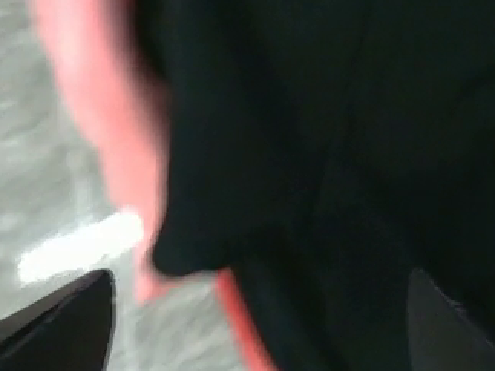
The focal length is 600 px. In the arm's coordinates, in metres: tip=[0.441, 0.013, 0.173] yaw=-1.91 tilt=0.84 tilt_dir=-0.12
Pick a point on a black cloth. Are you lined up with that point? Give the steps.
Black cloth: pixel (400, 46)
Where the gripper would land if lowered vertically: (293, 263)
Offset right in the image ≈ 0.032 m
Offset up in the image ≈ 0.065 m
Image right, in the arm's axes = (cos(yaw), sin(yaw)) = (cos(-1.91), sin(-1.91)) = (-0.333, -0.943)
Image up, in the arm's axes = (-sin(yaw), cos(yaw)) = (0.943, -0.333)
Move = offset right · image right + offset up · image up = 0.032 · (-0.333, -0.943) + 0.065 · (0.943, -0.333) = (0.051, -0.052) m
Target = tip + move = (0.441, 0.013) + (0.051, -0.052) = (0.492, -0.039) m
Distance to move = √(0.051² + (-0.052)²) = 0.073 m
Lined up (within 0.02 m)? 0.073 ≥ 0.02, so no
